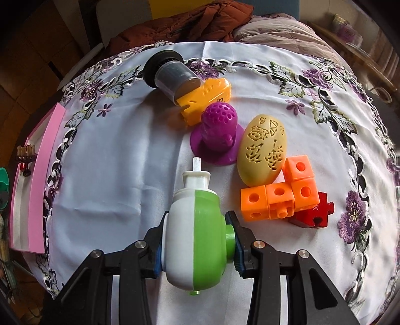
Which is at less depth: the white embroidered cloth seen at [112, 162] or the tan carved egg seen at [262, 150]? tan carved egg
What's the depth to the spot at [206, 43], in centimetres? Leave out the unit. 22.7
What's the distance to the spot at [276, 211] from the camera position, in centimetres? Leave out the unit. 9.6
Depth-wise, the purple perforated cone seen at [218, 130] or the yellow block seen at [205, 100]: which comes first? purple perforated cone
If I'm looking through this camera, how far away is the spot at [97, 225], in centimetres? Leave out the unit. 12.7
